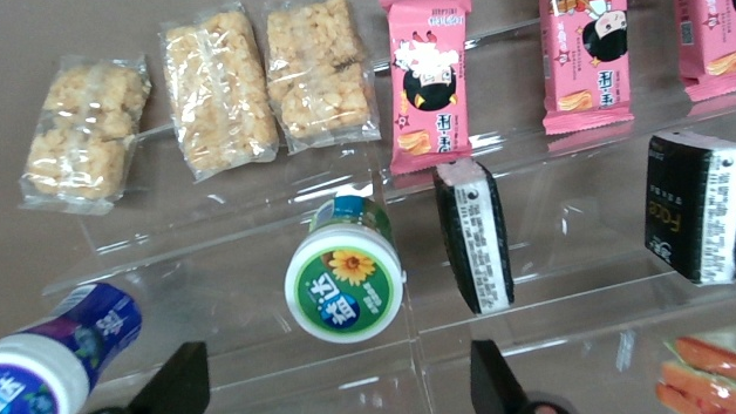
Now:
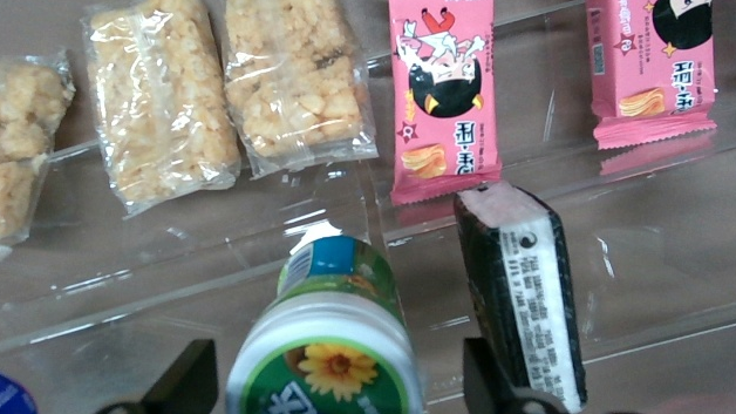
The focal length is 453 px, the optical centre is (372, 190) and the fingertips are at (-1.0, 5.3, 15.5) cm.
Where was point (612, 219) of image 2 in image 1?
[563, 189]
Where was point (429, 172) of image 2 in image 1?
[418, 151]
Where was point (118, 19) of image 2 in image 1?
[188, 34]
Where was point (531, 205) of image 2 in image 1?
[479, 172]
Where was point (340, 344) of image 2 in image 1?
[353, 251]
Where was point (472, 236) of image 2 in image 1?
[440, 192]
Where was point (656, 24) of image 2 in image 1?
[585, 43]
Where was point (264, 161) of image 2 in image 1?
[297, 141]
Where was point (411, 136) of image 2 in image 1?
[405, 124]
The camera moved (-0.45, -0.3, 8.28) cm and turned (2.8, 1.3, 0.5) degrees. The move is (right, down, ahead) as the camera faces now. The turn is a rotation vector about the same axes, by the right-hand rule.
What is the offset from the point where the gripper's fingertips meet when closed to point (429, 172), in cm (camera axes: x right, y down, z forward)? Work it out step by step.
Match in image 1: (418, 151)
Lens distortion: small
With the camera's turn undone = (418, 151) rotated by (-2.8, -1.3, -0.5) degrees = (407, 173)
Disparity in x = 407 − 429 = -22 px
Pixels from centre = 407 − 372 = 35 px
Depth = (focal length × move right − pixels from centre × move ahead) / disparity = (453 × (-0.45) − 35 × 8.28) / (-22) = (-203.85 − 289.8) / (-22) = -493.65 / (-22) = 22.4 cm
Right of the camera = (x − centre x) × depth / focal length = (429 − 372) × 22.4 / 453 = 2.8 cm
Down from the camera = (y − centre y) × depth / focal length = (172 − 190) × 22.4 / 453 = -0.9 cm
Offset = (right, down, depth) − fingertips = (2.8, -0.9, 22.4) − (-1.0, 5.3, 15.5) = (3.8, -6.2, 6.9) cm
Is that point where the fingertips would close? no
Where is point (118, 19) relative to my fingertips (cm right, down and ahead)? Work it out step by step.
Match in image 1: (188, 34)
Lens distortion: small
With the camera's turn undone = (188, 34) rotated by (-2.8, -1.3, -0.5) degrees = (178, 59)
Disparity in x = 178 − 118 = 60 px
Pixels from centre = 178 − 372 = -194 px
Depth = (focal length × move right − pixels from centre × move ahead) / disparity = (453 × (-0.45) − (-194) × 8.28) / 60 = (-203.85 − (-1606.32)) / 60 = 1402.47 / 60 = 23.4 cm
Right of the camera ≈ -13.2 cm
Down from the camera ≈ -9.0 cm
Offset = (right, down, depth) − fingertips = (-13.2, -9.0, 23.4) − (-1.0, 5.3, 15.5) = (-12.2, -14.3, 7.9) cm
Is that point where the fingertips would close? no
